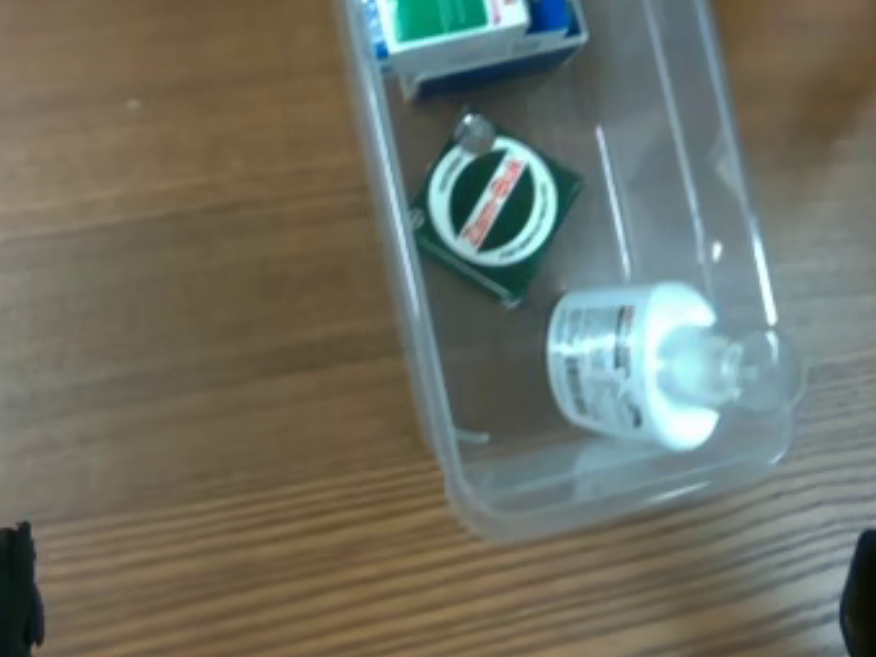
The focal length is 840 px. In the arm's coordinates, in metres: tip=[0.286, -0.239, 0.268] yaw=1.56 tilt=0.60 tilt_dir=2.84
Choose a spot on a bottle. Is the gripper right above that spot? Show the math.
Bottle: pixel (647, 368)
Where the gripper would land: (324, 424)
Gap right in the image ≈ 0.108 m
Gap up in the image ≈ 0.025 m
Image right, in the arm's axes = (cos(yaw), sin(yaw)) = (cos(1.56), sin(1.56)) = (0.011, 1.000)
Image up, in the arm's axes = (-sin(yaw), cos(yaw)) = (-1.000, 0.011)
Move = gap right × image right + gap up × image up = 0.108 × (0.011, 1.000) + 0.025 × (-1.000, 0.011) = (-0.024, 0.108) m
New position = tip + move = (0.286, -0.239) + (-0.024, 0.108) = (0.262, -0.131) m
Length of the move = √((-0.024)² + 0.108²) = 0.111 m
Lined up (within 0.02 m)? 0.111 ≥ 0.02, so no
